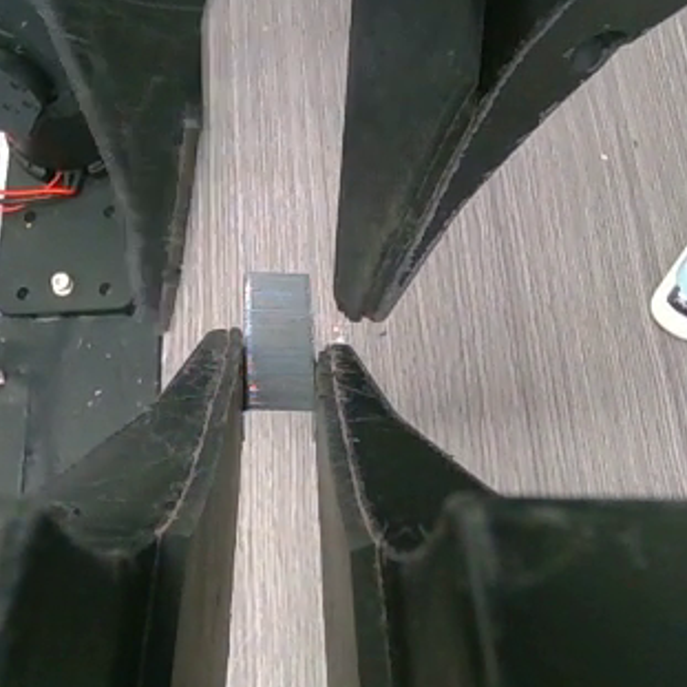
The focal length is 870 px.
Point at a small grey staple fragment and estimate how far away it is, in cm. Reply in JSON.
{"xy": [275, 297], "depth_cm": 16.2}
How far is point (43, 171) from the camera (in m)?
0.422
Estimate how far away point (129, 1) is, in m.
0.095
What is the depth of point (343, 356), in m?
0.132
